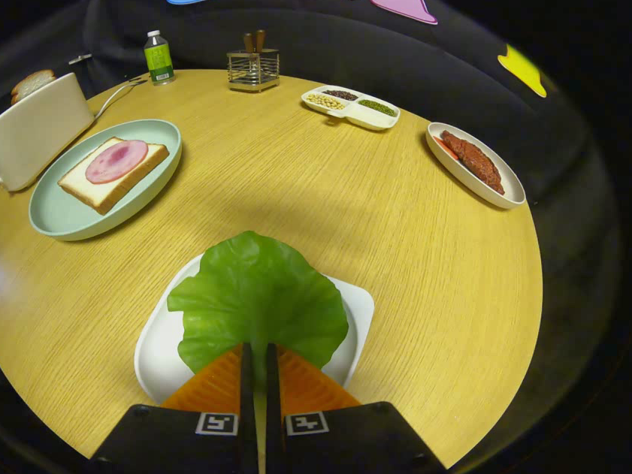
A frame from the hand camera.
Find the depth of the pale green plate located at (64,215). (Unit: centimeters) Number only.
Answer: 15.2
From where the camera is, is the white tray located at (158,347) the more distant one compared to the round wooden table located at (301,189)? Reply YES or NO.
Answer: NO.
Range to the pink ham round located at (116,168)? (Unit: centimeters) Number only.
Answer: 18.1
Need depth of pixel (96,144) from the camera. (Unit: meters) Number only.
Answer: 0.206
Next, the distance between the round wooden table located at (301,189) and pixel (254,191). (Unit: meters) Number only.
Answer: 0.045
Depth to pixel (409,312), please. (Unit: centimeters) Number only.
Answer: 17.6
